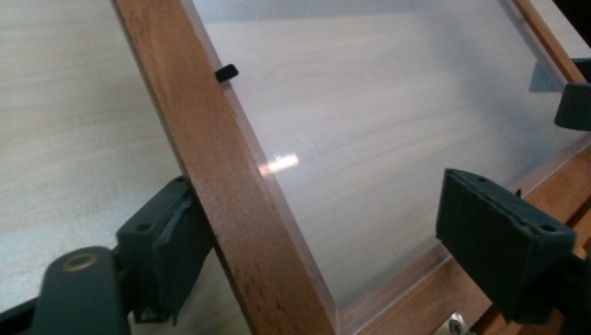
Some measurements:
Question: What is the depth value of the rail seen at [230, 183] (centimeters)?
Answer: about 8.0 cm

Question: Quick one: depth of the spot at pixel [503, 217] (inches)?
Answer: about 2.8 in

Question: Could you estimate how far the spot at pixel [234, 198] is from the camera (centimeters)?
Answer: about 7.9 cm

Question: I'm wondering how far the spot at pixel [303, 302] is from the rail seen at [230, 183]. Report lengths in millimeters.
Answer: about 35 mm

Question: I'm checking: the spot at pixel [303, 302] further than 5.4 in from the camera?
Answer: no

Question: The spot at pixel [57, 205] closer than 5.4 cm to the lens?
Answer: no

